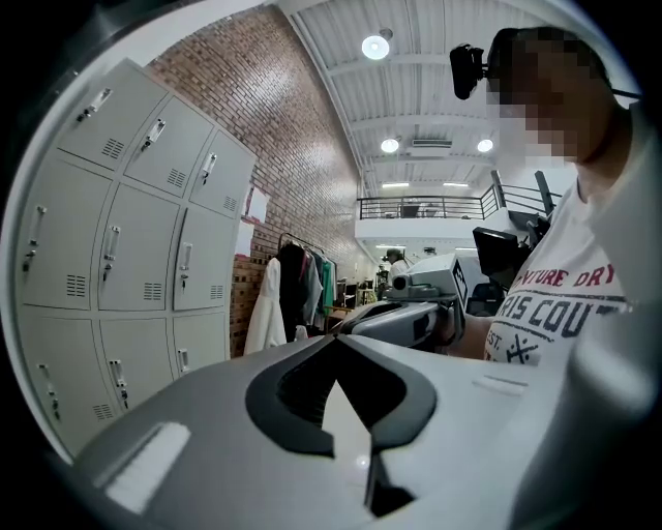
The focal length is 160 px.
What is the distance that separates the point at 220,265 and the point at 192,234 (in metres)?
0.200

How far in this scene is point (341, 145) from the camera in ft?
11.565

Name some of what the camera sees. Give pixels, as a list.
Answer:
- locker bank (136,239)

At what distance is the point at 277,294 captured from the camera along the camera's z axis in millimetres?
1294

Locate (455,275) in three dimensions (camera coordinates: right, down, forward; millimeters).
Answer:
(142, 14, 152)

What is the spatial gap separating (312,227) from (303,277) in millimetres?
1319

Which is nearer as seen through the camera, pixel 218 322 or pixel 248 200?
pixel 218 322

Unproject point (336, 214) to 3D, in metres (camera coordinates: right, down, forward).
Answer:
(0.104, -1.107, 3.438)

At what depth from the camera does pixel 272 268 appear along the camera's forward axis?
50.48 inches

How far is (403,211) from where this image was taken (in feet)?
15.583

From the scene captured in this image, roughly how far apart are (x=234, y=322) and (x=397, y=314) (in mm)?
1511

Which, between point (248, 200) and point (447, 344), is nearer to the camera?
point (447, 344)

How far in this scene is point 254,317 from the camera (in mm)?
1209

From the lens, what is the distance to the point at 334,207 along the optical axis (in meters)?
3.269

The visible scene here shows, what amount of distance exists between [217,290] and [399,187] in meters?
6.272

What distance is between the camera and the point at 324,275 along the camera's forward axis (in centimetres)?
194.0

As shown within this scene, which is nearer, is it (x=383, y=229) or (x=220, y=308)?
(x=220, y=308)

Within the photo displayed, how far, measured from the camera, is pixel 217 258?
652mm
